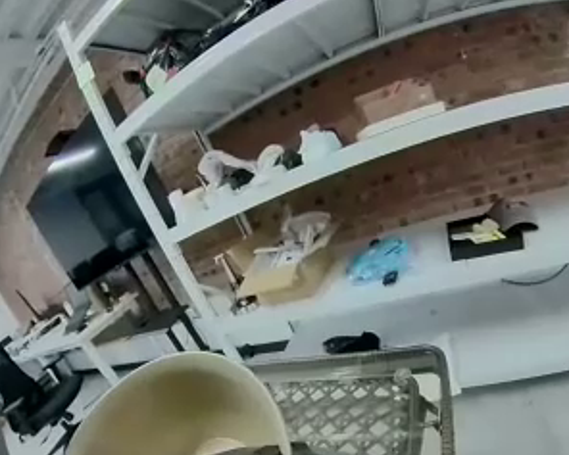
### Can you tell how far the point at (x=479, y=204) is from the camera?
It's 1149 mm away.

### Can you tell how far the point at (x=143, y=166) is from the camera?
It's 1034 mm away.

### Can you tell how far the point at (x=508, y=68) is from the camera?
It's 957 mm away.

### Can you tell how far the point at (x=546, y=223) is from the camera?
It's 737 mm away.

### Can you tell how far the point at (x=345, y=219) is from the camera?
It's 1380 mm away.

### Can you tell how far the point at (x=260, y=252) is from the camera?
It's 1064 mm away.

